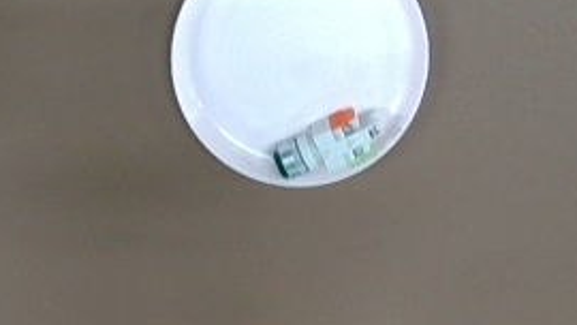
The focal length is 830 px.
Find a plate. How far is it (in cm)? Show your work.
Position in the image: (300, 28)
Endpoints: (172, 57), (428, 57)
Size in pixels = 428 − 172 = 256 px
Physical size ≈ 18.5 cm
Depth = focal length × physical size ÷ size in pixels = 830 × 18.5 ÷ 256 = 60.0 cm
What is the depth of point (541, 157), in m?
0.635
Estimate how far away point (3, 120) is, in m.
0.640
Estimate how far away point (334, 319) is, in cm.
70.4
